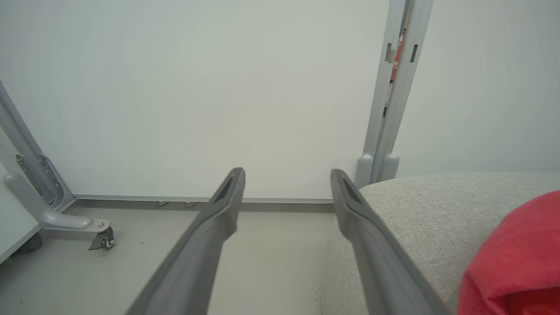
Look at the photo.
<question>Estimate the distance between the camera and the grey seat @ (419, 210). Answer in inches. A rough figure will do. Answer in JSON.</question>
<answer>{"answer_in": 10}</answer>
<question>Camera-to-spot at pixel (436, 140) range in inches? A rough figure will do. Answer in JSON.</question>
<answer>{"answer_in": 22}</answer>
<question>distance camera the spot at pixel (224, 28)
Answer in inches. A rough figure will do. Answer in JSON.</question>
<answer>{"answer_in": 18}</answer>
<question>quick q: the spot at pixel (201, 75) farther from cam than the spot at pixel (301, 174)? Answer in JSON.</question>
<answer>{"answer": false}</answer>
